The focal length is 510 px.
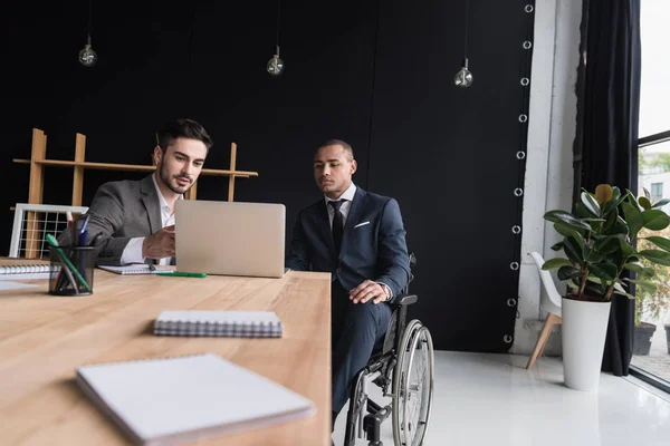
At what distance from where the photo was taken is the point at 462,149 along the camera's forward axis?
4.36 meters

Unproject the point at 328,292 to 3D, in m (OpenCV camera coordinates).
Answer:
(-0.02, 0.19, 1.37)

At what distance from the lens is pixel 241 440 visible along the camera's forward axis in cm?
41

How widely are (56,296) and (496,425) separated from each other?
7.64ft

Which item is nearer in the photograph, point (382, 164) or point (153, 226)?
point (153, 226)

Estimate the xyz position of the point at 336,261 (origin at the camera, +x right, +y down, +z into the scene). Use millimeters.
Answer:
(8, 194, 2586)

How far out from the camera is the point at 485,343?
4.33m

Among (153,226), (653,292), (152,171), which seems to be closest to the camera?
(153,226)

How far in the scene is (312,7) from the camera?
438 centimetres

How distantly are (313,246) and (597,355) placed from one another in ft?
6.77

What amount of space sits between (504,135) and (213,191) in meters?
2.50

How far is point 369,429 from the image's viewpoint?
1762mm

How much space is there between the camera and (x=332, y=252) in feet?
8.53

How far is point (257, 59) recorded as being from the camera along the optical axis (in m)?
4.36

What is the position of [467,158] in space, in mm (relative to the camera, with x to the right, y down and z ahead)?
(1123, -545, 4363)

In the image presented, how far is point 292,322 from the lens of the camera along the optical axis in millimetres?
911

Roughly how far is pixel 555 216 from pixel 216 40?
3.03m

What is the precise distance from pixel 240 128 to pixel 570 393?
10.3 ft

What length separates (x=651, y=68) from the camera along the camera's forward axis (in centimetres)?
391

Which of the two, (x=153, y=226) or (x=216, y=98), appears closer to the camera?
(x=153, y=226)

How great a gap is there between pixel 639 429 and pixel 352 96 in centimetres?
309

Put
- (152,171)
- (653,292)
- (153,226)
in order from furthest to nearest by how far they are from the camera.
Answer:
1. (152,171)
2. (653,292)
3. (153,226)

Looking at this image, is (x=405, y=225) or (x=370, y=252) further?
(x=405, y=225)
